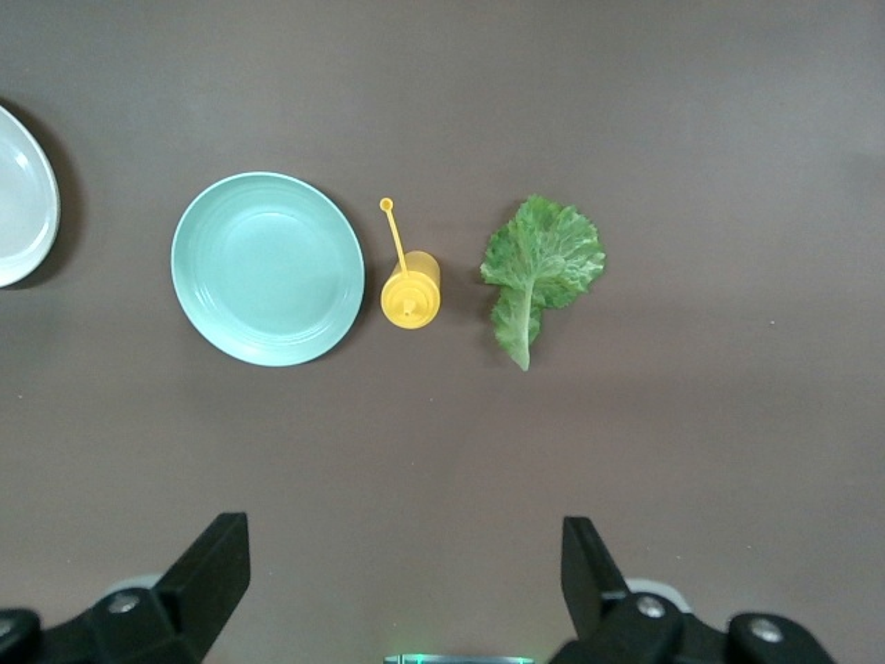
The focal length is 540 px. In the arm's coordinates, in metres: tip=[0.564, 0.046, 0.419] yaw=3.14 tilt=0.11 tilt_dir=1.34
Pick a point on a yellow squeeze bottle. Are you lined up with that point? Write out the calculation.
Yellow squeeze bottle: at (410, 293)
Spot straight below the gripper: (441, 301)
Offset right in the picture ≈ -0.021 m
Offset up in the picture ≈ 0.031 m
Picture right, in the arm's axes = (cos(yaw), sin(yaw)) = (cos(3.14), sin(3.14)) = (-1.000, 0.002)
Picture up, in the arm's axes = (-sin(yaw), cos(yaw)) = (-0.002, -1.000)
Move = offset right × picture right + offset up × picture up = -0.021 × (-1.000, 0.002) + 0.031 × (-0.002, -1.000) = (0.021, -0.031) m
New position = tip + move = (0.564, 0.046) + (0.021, -0.031) = (0.585, 0.015) m
Length of the move = √(0.021² + (-0.031)²) = 0.037 m
Lined up (within 0.02 m)? 0.037 ≥ 0.02, so no
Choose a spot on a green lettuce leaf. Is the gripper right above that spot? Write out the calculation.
Green lettuce leaf: at (545, 256)
Spot straight below the gripper: (441, 301)
Offset right in the picture ≈ 0.107 m
Offset up in the picture ≈ 0.048 m
Picture right, in the arm's axes = (cos(yaw), sin(yaw)) = (cos(3.14), sin(3.14)) = (-1.000, 0.002)
Picture up, in the arm's axes = (-sin(yaw), cos(yaw)) = (-0.002, -1.000)
Move = offset right × picture right + offset up × picture up = 0.107 × (-1.000, 0.002) + 0.048 × (-0.002, -1.000) = (-0.107, -0.048) m
New position = tip + move = (0.564, 0.046) + (-0.107, -0.048) = (0.457, -0.002) m
Length of the move = √((-0.107)² + (-0.048)²) = 0.117 m
Lined up (within 0.02 m)? 0.117 ≥ 0.02, so no
